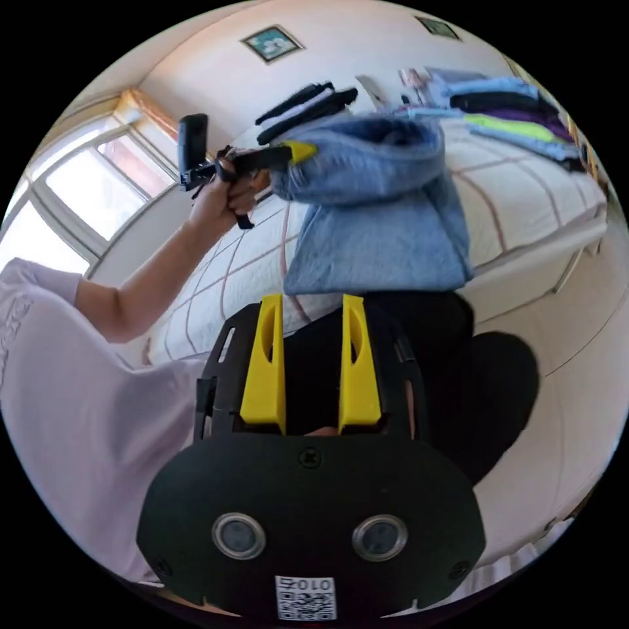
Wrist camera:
From the camera's point of view, is the point at (x=319, y=474) more than 10 cm away? Answer yes or no.
No.
How far are the point at (x=319, y=474) and the point at (x=350, y=464) from each other? Answer in cm.
0.9
What depth does the camera see the point at (x=274, y=468) at? Answer in cm.
4.2
